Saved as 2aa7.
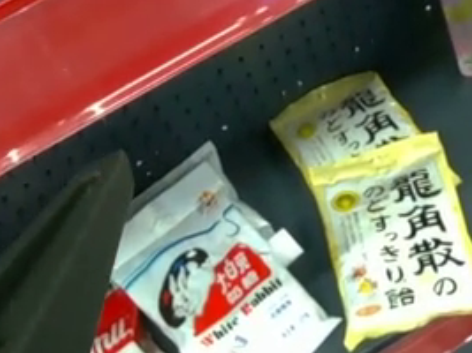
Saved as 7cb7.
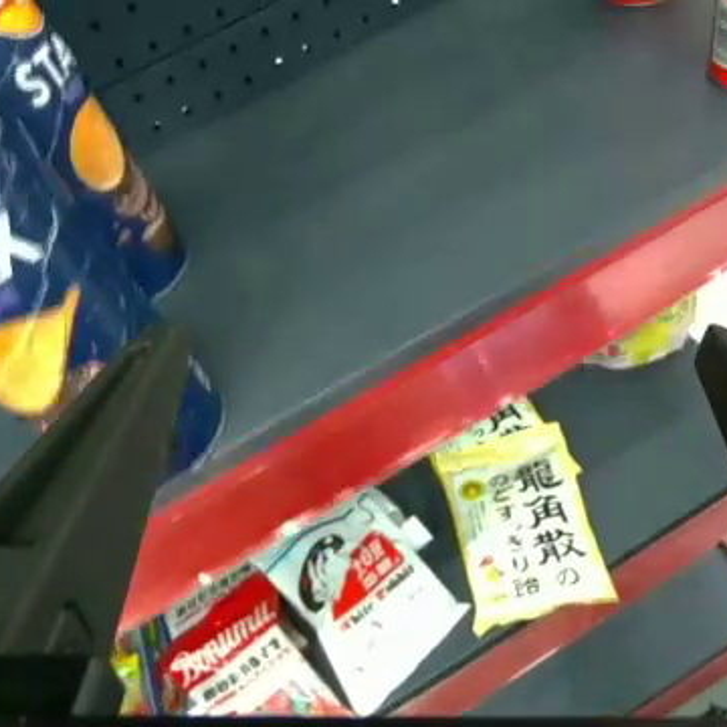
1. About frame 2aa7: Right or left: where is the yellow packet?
Right
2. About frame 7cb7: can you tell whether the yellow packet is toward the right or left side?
Right
